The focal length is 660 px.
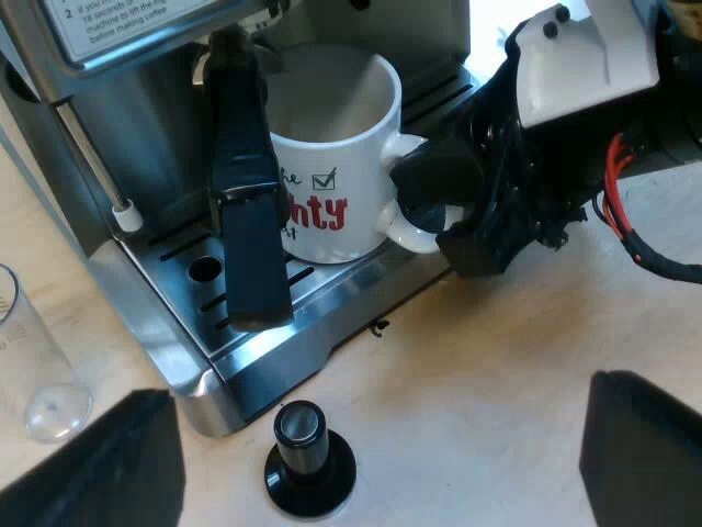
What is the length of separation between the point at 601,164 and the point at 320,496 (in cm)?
21.7

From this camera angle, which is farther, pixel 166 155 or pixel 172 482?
pixel 166 155

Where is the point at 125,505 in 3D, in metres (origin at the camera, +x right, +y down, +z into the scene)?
(-0.033, 0.032, 0.094)

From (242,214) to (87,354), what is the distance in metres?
0.244

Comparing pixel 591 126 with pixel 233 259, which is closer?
pixel 233 259

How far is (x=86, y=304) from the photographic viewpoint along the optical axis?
1.449ft

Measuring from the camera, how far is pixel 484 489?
36.0cm

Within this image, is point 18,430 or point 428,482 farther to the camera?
point 18,430

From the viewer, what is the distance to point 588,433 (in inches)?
4.66

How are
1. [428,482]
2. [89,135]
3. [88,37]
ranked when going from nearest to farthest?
[88,37] → [89,135] → [428,482]

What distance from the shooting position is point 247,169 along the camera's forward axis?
0.232 metres

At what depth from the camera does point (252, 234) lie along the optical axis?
219 mm

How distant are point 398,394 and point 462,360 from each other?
0.046 m

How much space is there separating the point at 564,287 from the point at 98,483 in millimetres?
394

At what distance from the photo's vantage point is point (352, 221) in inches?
13.86

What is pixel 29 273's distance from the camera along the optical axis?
458 mm

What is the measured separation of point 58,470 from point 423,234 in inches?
11.29

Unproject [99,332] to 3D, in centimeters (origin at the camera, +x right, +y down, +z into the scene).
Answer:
(-16.7, 3.3, 42.8)

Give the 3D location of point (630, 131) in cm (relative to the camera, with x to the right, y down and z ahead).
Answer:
(9.4, -5.2, 23.4)

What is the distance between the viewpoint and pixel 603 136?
0.240 metres

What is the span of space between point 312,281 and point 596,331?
0.183 meters

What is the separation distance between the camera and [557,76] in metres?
0.238

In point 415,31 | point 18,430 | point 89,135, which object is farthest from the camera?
point 415,31
